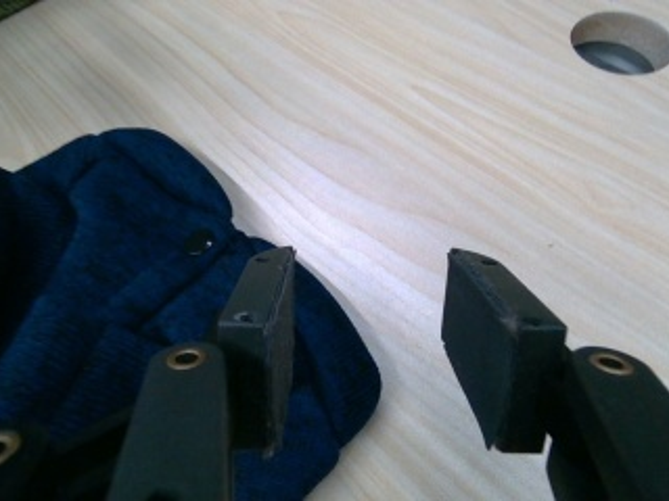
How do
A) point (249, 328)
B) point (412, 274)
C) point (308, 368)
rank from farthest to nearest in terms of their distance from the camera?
point (412, 274) → point (308, 368) → point (249, 328)

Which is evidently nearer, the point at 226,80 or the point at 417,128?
the point at 417,128

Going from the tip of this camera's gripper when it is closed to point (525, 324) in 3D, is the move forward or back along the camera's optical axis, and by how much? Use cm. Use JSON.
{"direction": "back", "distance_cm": 4.2}

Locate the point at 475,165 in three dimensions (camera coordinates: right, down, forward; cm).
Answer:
(6.3, -3.8, 20.6)

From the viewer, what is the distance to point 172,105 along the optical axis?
23.6 cm

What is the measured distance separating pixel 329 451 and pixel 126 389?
0.066 meters

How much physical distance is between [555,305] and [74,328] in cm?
17.1

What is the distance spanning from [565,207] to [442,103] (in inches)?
3.01

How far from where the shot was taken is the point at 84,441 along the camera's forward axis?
0.060 m

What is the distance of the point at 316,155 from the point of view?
0.214 meters

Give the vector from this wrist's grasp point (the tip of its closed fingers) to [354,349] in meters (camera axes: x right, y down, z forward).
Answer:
(0.000, 0.028, 0.044)

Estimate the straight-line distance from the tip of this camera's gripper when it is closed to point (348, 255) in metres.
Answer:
0.077

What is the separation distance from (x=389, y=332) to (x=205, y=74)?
0.172m

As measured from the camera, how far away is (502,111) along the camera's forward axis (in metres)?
0.218

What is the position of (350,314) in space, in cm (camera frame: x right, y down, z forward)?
(0.6, 2.5, 17.8)

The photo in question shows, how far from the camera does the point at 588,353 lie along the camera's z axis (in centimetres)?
6.9

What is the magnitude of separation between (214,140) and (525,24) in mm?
177

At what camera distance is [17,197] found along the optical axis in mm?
162

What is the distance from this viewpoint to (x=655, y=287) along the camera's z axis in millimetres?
175

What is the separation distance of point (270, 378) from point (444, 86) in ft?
0.649

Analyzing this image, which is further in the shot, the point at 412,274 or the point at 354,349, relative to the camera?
the point at 412,274

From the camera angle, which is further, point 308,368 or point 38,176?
point 38,176

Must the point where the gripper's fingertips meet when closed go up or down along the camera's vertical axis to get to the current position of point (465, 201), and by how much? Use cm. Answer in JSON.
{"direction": "up", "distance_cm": 2.8}

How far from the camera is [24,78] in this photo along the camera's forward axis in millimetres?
257

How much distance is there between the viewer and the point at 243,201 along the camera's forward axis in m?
0.205

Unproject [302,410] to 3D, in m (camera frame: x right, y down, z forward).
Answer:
(-0.011, 0.052, 0.148)

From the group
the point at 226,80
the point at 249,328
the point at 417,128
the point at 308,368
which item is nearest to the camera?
the point at 249,328
